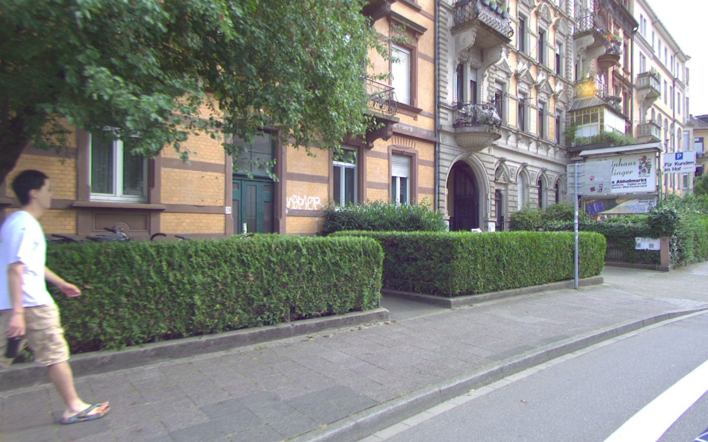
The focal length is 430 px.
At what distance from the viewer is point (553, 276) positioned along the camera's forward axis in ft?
32.4

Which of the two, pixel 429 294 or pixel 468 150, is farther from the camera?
pixel 468 150

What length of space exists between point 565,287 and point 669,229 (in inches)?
331

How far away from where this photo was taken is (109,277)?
4.26 meters

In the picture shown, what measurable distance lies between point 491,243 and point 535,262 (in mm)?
1753

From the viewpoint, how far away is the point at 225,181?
409 inches

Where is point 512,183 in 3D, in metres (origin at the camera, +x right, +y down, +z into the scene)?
(7.33, -1.69, 19.87)

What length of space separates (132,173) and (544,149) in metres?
19.5

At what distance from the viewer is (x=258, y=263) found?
520 cm

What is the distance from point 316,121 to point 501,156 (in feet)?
50.7

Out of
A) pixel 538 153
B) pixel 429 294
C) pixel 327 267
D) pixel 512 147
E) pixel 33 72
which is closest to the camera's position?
pixel 33 72

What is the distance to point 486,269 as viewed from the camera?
8067mm

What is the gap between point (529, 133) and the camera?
20.8 meters

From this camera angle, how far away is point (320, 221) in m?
12.3

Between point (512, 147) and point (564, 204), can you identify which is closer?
point (512, 147)

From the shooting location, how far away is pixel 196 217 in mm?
9908

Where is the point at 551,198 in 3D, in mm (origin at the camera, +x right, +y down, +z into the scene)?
(10503, -1134, 22791)

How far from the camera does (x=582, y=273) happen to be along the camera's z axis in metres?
10.7

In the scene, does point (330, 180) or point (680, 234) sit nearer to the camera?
point (330, 180)

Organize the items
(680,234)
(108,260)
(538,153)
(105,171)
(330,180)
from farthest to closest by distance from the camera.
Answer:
1. (538,153)
2. (680,234)
3. (330,180)
4. (105,171)
5. (108,260)

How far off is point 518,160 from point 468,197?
3.52 m

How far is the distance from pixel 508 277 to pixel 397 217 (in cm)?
424

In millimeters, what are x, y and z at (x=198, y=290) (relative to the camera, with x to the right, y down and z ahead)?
(-1692, 729, 4731)
